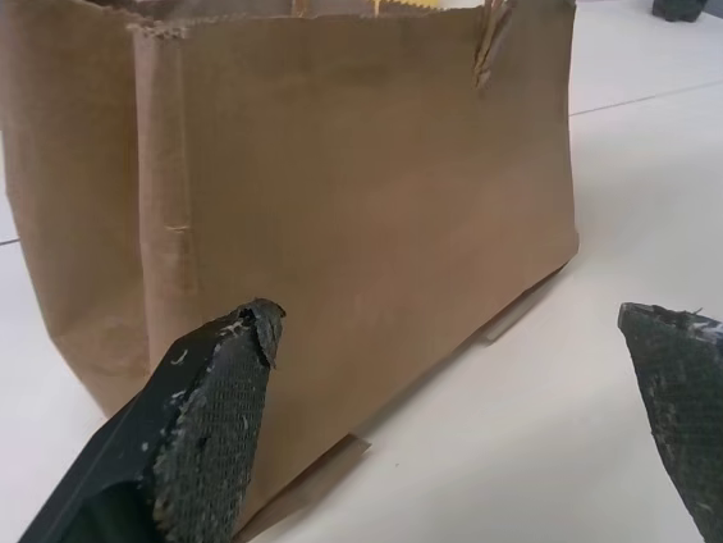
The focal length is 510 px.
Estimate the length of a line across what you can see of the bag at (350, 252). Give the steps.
Physical size ≈ 23.8 cm
Edge pixels: (24, 252), (575, 252)
Size in pixels = 575 - 24 = 551 px
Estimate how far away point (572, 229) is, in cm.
26.6
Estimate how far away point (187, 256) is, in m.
0.110
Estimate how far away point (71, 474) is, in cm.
5.8
